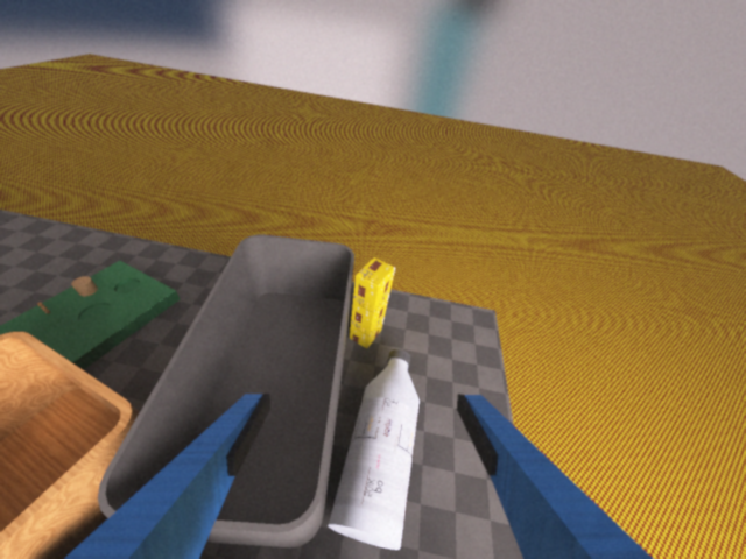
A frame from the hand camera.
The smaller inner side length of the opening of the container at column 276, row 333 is 5.9 inches.
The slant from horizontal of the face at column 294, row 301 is 2°.
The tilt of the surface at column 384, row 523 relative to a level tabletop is 23°.
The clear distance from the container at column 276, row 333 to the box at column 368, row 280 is 0.2 inches.
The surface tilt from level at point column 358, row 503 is 22°.
